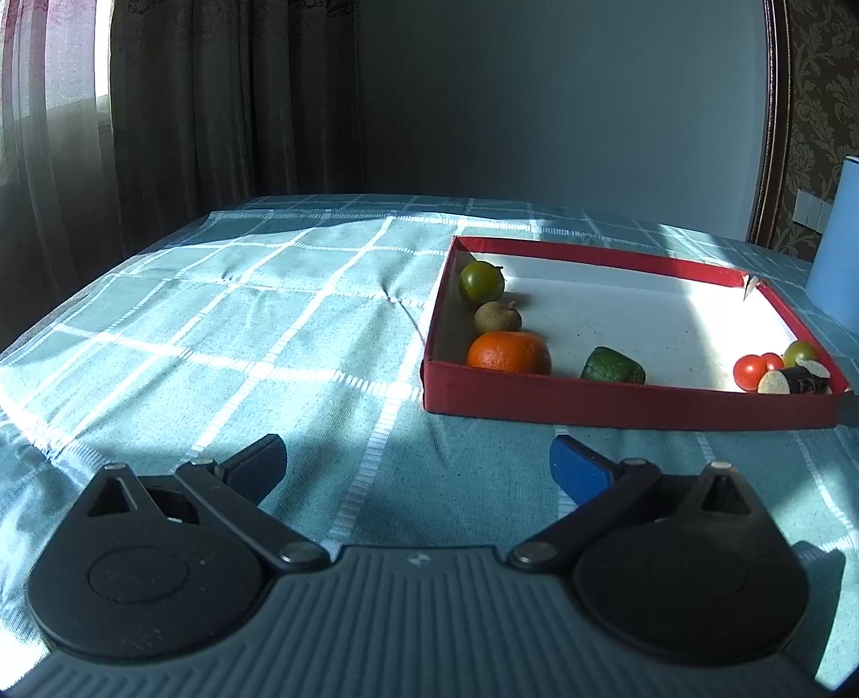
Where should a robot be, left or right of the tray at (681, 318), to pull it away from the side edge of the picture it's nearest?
left
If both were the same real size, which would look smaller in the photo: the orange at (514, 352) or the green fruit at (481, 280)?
the green fruit
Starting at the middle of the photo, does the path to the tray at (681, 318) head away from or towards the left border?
away from
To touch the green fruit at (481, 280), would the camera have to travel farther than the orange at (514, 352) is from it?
yes
